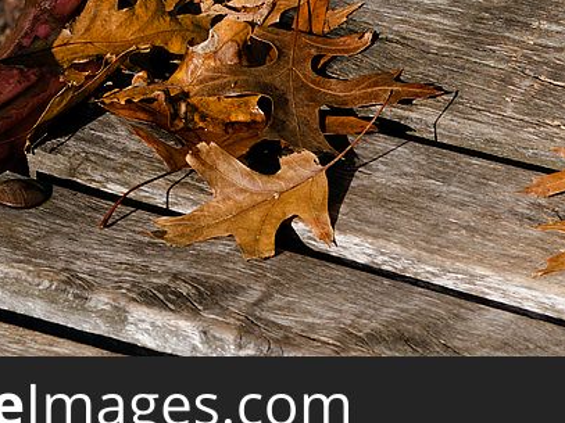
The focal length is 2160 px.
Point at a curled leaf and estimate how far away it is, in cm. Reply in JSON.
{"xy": [253, 201], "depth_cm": 95.9}
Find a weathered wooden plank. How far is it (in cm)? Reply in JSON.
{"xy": [204, 293], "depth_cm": 92.0}
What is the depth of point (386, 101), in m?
1.030
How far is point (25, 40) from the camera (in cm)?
105.2
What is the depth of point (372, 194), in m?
0.979
